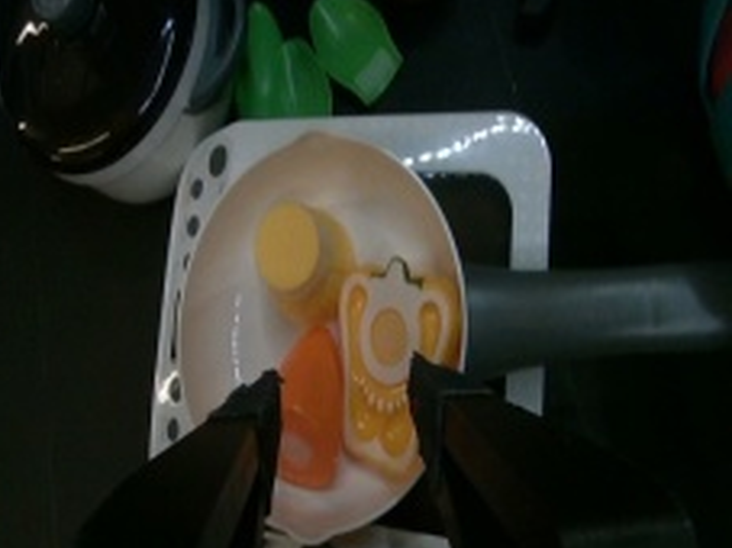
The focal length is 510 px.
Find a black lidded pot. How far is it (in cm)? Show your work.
Pixel: (108, 56)
Edges: (3, 25), (229, 81)
Size in pixels = sqrt((229 - 3)^2 + (81 - 25)^2) = 233 px
Real size ≈ 11.5 cm
Depth = focal length * real size / size in pixels = 510 * 11.5 / 233 = 25.2 cm
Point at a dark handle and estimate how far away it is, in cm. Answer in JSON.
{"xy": [623, 314], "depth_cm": 17.4}
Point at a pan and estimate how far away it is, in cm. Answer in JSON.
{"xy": [320, 301], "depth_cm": 19.8}
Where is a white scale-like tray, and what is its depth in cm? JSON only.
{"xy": [507, 185], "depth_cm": 20.5}
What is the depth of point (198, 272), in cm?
21.7
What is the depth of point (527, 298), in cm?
18.3
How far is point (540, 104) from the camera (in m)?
0.24
